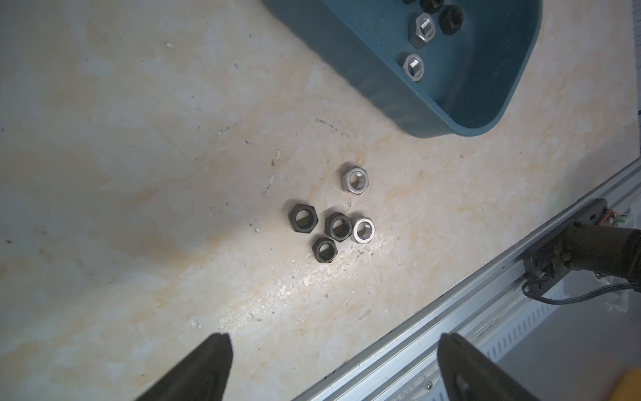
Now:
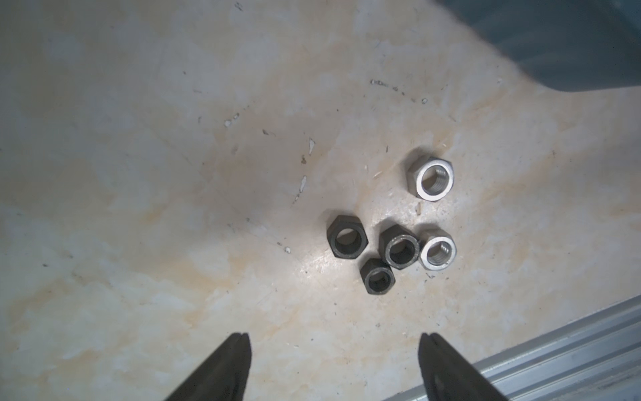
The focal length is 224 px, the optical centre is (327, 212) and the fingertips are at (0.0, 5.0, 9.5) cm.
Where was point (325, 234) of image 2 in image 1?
[287, 217]
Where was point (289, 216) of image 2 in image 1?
[260, 203]
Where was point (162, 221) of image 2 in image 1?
[152, 202]
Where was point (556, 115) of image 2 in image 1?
[418, 151]
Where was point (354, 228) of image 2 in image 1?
[308, 209]
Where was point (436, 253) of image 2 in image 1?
[363, 231]
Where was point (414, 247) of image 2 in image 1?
[348, 224]
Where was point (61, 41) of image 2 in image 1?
[97, 62]
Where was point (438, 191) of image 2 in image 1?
[361, 188]
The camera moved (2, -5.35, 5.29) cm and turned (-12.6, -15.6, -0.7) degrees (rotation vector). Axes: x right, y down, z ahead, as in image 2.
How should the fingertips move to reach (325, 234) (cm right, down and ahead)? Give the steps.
Match in image 1: (287, 217)
Lens distortion: small
Corrected for the turn = (287, 217) rotated by (12.6, 15.6, 0.7) degrees = (349, 167)
Shift in y = 167 - 234 = -67 px
Pixels from centre = 167 - 212 = -45 px
Depth = (focal length * move down - pixels from centre * move ahead) / shift = (224 * (-5.35) - (-45) * 5.29) / (-67) = (-1198.4 - (-238.05)) / (-67) = -960.35 / (-67) = 14.3 cm
Right of the camera = (x - centre x) * depth / focal length = (325 - 327) * 14.3 / 224 = -0.1 cm
Down from the camera = (y - centre y) * depth / focal length = (234 - 212) * 14.3 / 224 = 1.4 cm
From the fingertips = (right, down, depth) - fingertips = (-0.1, 1.4, 14.3) - (0.0, 5.0, 9.5) = (-0.1, -3.6, 4.8) cm
Would closing now pinch that exact spot? no
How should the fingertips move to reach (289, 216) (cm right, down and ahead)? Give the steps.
Match in image 1: (260, 203)
Lens distortion: small
Corrected for the turn = (260, 203) rotated by (12.6, 15.6, 0.7) degrees = (322, 153)
Shift in y = 153 - 216 = -63 px
Pixels from centre = 153 - 212 = -59 px
Depth = (focal length * move down - pixels from centre * move ahead) / shift = (224 * (-5.35) - (-59) * 5.29) / (-63) = (-1198.4 - (-312.11)) / (-63) = -886.29 / (-63) = 14.1 cm
Right of the camera = (x - centre x) * depth / focal length = (289 - 327) * 14.1 / 224 = -2.4 cm
Down from the camera = (y - centre y) * depth / focal length = (216 - 212) * 14.1 / 224 = 0.3 cm
From the fingertips = (right, down, depth) - fingertips = (-2.4, 0.3, 14.1) - (0.0, 5.0, 9.5) = (-2.4, -4.7, 4.6) cm
Would closing now pinch that exact spot? no
